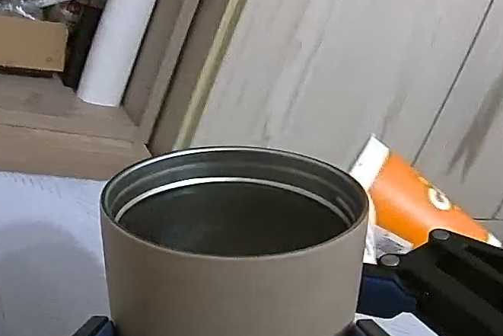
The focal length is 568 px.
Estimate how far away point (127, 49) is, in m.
0.671
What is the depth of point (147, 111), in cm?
67.4
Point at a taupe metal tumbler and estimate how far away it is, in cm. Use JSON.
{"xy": [233, 289], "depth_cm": 11.7}
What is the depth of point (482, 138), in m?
0.887
